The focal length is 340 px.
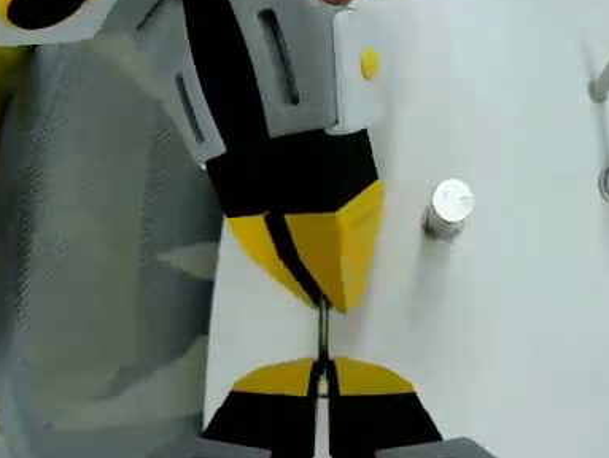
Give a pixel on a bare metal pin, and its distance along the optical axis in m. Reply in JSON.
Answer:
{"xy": [447, 209], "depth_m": 0.138}

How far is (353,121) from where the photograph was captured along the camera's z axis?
0.075 meters

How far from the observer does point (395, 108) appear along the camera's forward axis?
217mm

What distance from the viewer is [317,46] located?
0.218ft

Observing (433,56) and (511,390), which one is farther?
(433,56)

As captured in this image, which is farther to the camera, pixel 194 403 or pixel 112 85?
pixel 194 403

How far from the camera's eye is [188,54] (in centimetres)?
9.3

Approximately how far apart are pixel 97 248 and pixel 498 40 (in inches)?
13.07

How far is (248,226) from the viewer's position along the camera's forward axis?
0.117 meters

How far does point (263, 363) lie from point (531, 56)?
300mm

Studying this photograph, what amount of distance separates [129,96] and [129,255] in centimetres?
12.2

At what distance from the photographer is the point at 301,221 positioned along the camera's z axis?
9.6cm

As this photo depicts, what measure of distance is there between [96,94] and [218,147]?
16.8 cm

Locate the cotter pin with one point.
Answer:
(323, 336)

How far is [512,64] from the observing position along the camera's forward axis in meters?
0.192

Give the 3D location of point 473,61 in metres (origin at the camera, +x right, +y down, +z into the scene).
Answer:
(0.123, -0.121, 0.202)

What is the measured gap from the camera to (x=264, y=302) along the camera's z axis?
227mm

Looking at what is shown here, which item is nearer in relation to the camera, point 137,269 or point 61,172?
point 61,172

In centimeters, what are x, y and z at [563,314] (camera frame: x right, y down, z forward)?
(16.1, 5.6, 16.0)
